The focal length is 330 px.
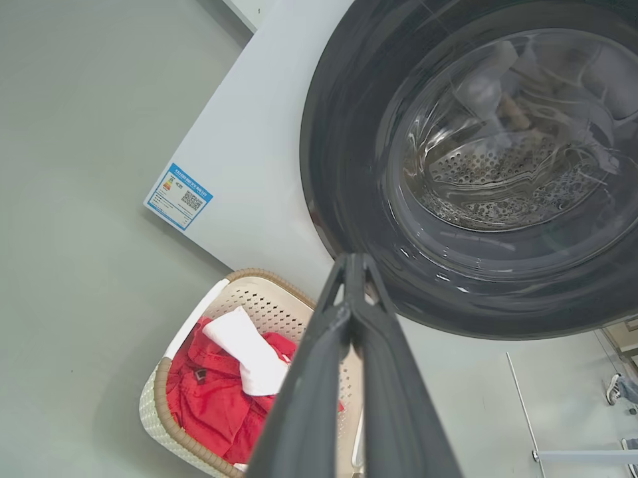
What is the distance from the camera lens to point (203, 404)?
413 mm

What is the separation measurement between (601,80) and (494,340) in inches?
15.96

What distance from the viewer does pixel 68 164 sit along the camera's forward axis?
52.9 cm

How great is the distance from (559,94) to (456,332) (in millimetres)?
354

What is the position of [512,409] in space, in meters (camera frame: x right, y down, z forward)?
(0.768, 0.681, 1.179)

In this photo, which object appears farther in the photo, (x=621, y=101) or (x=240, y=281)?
(x=240, y=281)

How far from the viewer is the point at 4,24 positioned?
0.562m

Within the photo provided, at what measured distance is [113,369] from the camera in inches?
17.17

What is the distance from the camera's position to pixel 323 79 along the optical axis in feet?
1.122

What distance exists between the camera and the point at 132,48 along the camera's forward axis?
2.450 feet

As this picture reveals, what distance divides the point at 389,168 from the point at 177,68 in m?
0.676

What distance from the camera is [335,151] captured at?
38.7 cm

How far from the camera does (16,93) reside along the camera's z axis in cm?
52.5

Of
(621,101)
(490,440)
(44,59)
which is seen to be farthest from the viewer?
(490,440)

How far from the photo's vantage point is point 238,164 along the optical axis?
18.23 inches

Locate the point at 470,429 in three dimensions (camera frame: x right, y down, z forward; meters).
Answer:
(0.474, 0.601, 0.940)

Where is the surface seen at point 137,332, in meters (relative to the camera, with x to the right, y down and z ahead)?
(-0.260, 0.136, 0.479)

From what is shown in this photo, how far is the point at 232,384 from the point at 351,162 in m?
0.324

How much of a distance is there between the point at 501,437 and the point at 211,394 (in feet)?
3.651

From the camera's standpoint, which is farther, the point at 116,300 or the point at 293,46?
the point at 116,300

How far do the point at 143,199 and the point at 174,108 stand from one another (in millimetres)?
265

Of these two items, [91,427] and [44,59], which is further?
[44,59]

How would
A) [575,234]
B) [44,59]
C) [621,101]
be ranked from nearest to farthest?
[621,101] → [575,234] → [44,59]
